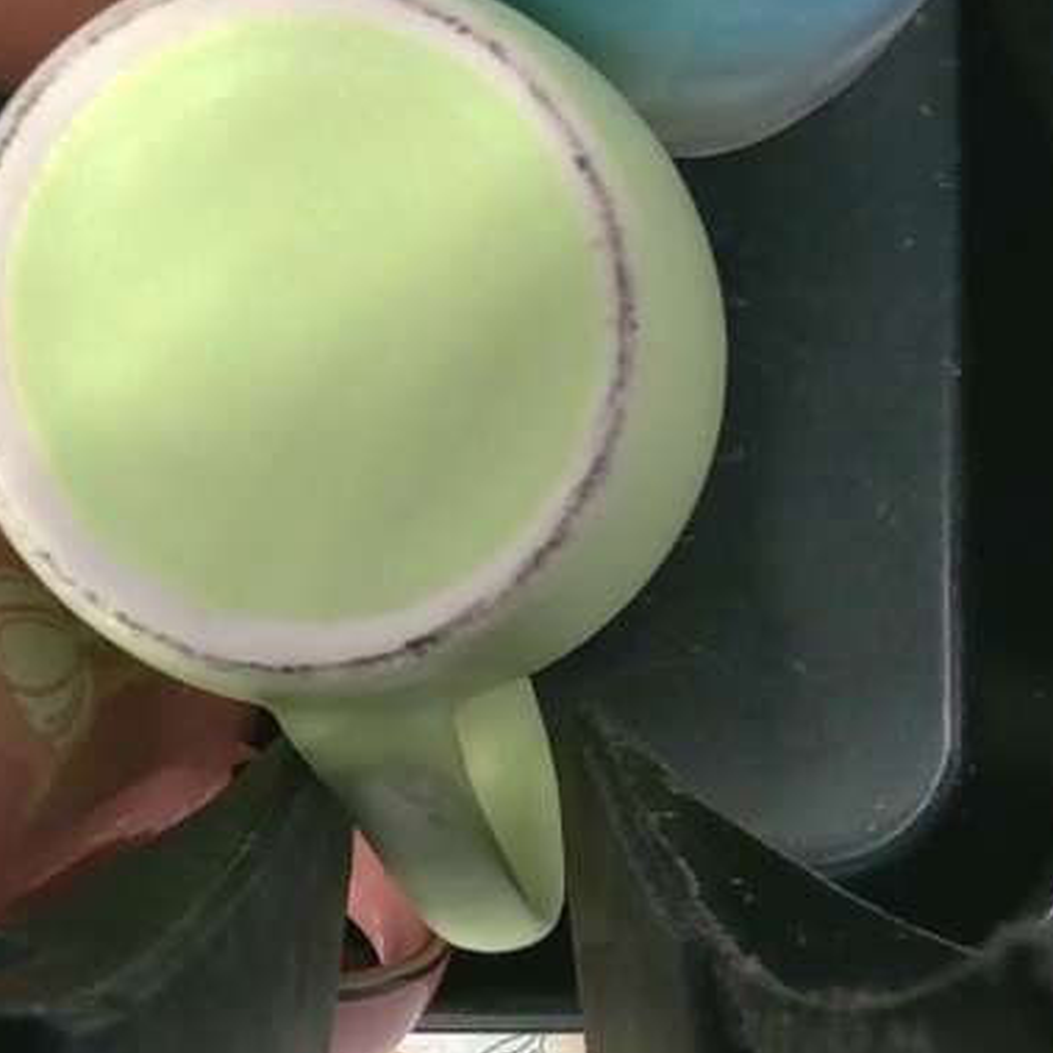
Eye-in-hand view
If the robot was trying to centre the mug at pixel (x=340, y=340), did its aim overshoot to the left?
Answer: No.
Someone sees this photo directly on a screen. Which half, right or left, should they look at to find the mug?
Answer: Left.
